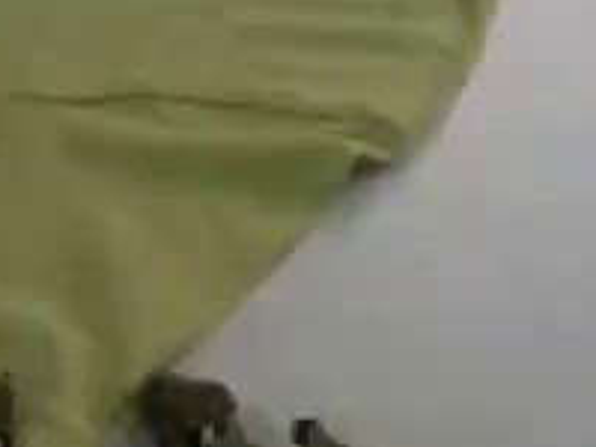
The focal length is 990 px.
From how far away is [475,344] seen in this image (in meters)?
0.26

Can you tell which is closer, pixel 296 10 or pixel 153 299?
pixel 153 299

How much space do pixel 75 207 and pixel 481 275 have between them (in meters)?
0.11

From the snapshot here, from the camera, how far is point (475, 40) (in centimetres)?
35.7

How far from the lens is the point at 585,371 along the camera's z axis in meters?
0.25

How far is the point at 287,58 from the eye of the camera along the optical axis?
341 millimetres

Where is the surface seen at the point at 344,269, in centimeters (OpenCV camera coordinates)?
(1.1, 1.2, 27.0)

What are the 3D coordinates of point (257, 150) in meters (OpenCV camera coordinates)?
(-0.013, -0.021, 0.294)

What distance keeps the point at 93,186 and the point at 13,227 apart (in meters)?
0.03

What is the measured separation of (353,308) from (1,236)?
9.5 centimetres

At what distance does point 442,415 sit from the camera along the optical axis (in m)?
0.24

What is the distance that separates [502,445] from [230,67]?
0.513ft

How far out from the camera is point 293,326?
254 mm

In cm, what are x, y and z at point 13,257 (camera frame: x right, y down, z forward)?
(-7.6, 0.9, 25.8)

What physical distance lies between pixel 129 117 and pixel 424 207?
92mm

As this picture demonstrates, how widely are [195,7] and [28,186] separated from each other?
11.3 centimetres

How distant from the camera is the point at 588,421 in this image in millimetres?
241

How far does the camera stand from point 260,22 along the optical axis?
35.5 cm

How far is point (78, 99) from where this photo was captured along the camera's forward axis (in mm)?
315
